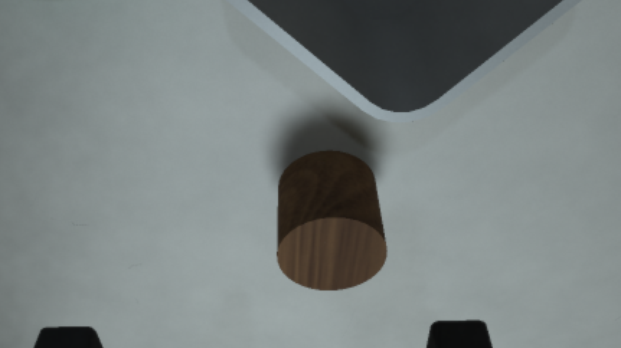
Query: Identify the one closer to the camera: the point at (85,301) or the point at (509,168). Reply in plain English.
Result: I'd say the point at (509,168).
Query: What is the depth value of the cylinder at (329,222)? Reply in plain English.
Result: Approximately 24.5 centimetres.
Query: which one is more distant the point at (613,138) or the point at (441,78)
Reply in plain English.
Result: The point at (613,138) lies farther out.
